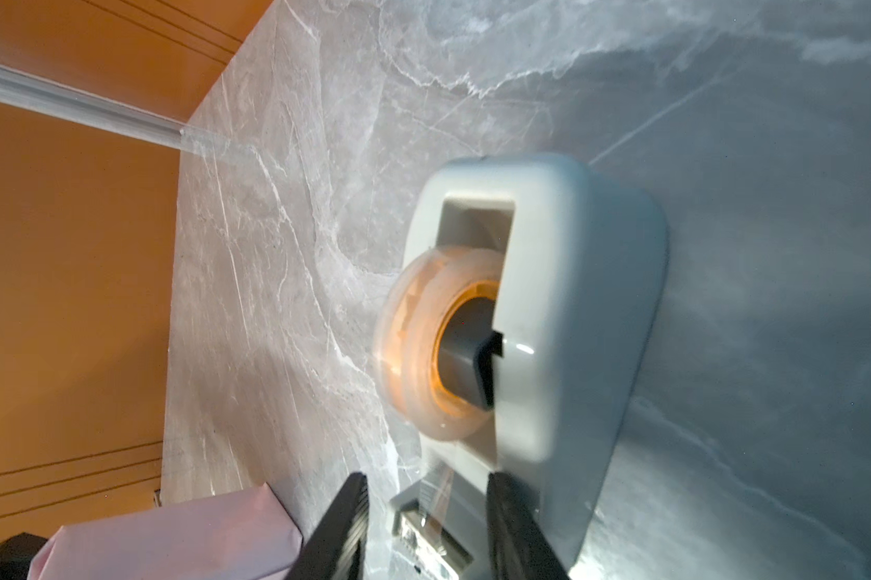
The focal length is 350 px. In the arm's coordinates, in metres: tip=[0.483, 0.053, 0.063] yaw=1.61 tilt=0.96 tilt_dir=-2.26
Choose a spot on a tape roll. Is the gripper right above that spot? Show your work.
Tape roll: at (452, 275)
Spot straight below the gripper: (463, 471)
Gap right in the picture ~ 0.017 m (as if seen from straight overhead; perspective puts the point's pixel left of the landing spot)
Gap up in the picture ~ 0.052 m
Picture right, in the arm's axes = (cos(yaw), sin(yaw)) = (cos(1.61), sin(1.61)) = (-0.039, 0.999)
Picture up, in the arm's axes = (-sin(yaw), cos(yaw)) = (-0.999, -0.039)
Move = gap right * picture right + gap up * picture up = 0.017 * (-0.039, 0.999) + 0.052 * (-0.999, -0.039) = (-0.053, 0.015) m
Target = tip + move = (0.483, 0.053) + (-0.053, 0.015) = (0.430, 0.068) m
Length of the move = sqrt((-0.053)**2 + 0.015**2) = 0.055 m
Lined up (within 0.02 m)? 0.055 >= 0.02, so no
